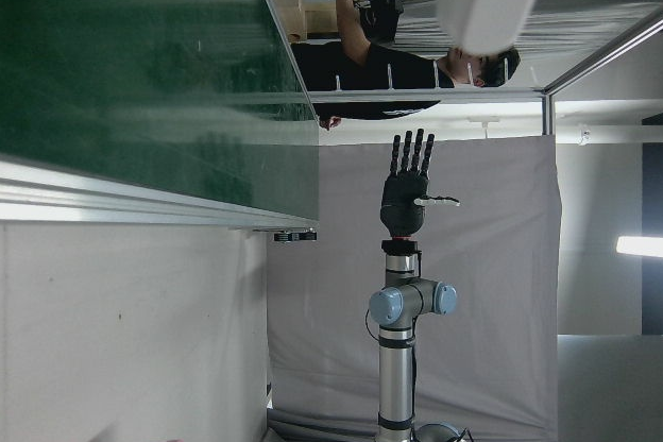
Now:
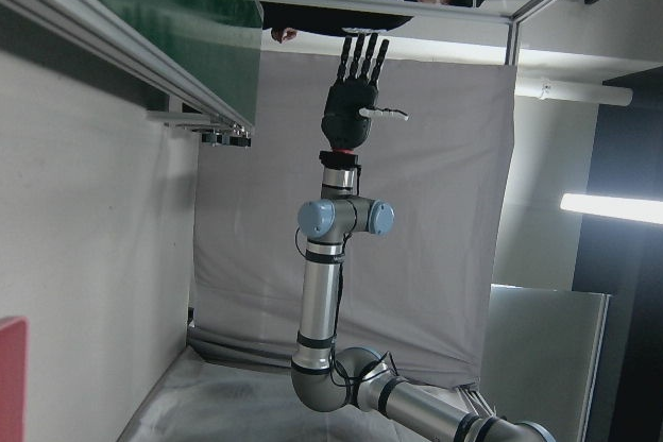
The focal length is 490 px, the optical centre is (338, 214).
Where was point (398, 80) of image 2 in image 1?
[443, 159]
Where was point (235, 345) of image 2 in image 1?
[312, 424]
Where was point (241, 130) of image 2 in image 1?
[310, 229]
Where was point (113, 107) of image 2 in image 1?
[206, 230]
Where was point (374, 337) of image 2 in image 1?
[447, 408]
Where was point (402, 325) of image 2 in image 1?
[473, 394]
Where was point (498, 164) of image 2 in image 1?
[549, 228]
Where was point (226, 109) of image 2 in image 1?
[303, 222]
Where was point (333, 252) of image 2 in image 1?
[404, 336]
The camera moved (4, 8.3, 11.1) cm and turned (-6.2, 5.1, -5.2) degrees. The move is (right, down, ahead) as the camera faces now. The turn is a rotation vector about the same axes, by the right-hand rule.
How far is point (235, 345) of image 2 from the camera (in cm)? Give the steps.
Same point in image 1: (312, 424)
Lens distortion: small
Corrected for the turn = (312, 424) rotated by (6.2, -5.1, 5.2) degrees = (254, 361)
Parallax in x = 254 − 235 = 19 px
Pixels from centre = 254 − 338 = -84 px
Depth = (focal length × move right − pixels from centre × move ahead) ÷ parallax = (490 × 4 − (-84) × 11.1) ÷ 19 = (1960 − (-932.4)) ÷ 19 = 2892.4 ÷ 19 = 152.2 cm
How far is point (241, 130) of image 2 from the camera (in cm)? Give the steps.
Same point in image 1: (310, 229)
Lens distortion: small
Corrected for the turn = (310, 229) rotated by (6.2, -5.1, 5.2) degrees = (267, 171)
Parallax in y = 171 − 130 = 41 px
Pixels from centre = 171 − 214 = -43 px
Depth = (focal length × move down − pixels from centre × move ahead) ÷ parallax = (490 × 8.3 − (-43) × 11.1) ÷ 41 = (4067 − (-477.3)) ÷ 41 = 4544.3 ÷ 41 = 110.8 cm
